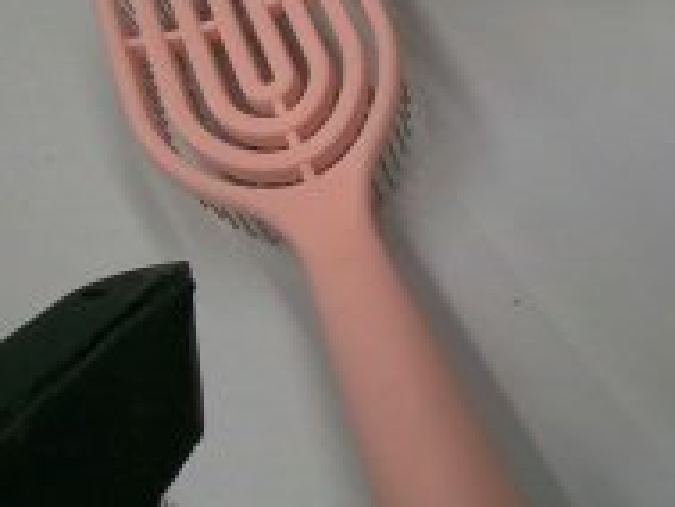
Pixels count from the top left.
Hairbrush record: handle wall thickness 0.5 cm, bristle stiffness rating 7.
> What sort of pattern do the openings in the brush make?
They form nested U-shaped loops, one inside another, joined by short bridges.
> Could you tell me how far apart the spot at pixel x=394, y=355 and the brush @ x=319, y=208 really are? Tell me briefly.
About 4.5 centimetres apart.
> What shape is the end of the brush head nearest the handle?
It is rounded, curving in toward the handle like the end of an oval.
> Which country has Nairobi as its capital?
Kenya
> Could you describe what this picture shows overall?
A pink hairbrush with an openwork head lies on a plain pale grey surface, its handle running off the bottom of the view. A dark, angular gripper finger pokes in from the lower left.
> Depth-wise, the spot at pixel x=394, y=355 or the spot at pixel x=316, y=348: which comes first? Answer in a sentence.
That would be the spot at pixel x=394, y=355.
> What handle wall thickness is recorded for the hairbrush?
The recorded handle wall thickness is 0.5 cm.
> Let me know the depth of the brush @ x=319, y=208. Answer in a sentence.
The brush @ x=319, y=208 sits about 19.8 centimetres away.
